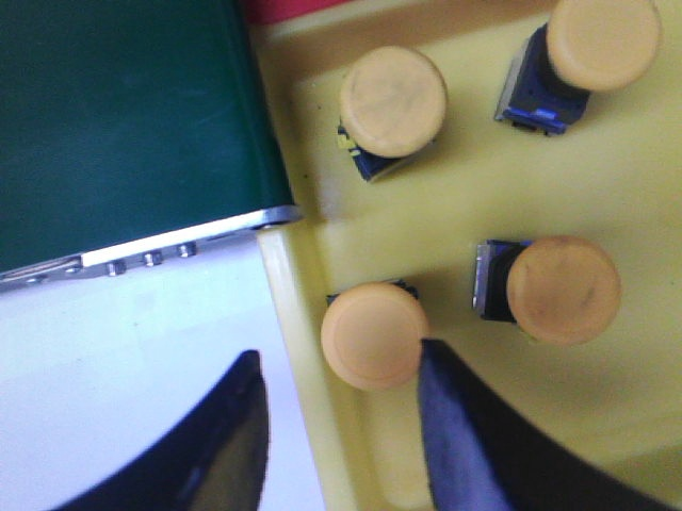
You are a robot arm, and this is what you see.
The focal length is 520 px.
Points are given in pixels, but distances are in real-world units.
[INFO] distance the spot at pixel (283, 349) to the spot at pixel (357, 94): 136 millimeters
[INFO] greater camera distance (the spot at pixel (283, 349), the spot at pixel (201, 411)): the spot at pixel (283, 349)
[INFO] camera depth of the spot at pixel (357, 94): 182 millimeters
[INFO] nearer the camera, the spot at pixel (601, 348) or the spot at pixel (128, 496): the spot at pixel (128, 496)
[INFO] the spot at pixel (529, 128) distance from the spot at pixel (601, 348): 111 millimeters
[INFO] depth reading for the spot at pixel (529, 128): 249 millimeters
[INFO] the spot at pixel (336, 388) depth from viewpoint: 240 millimeters
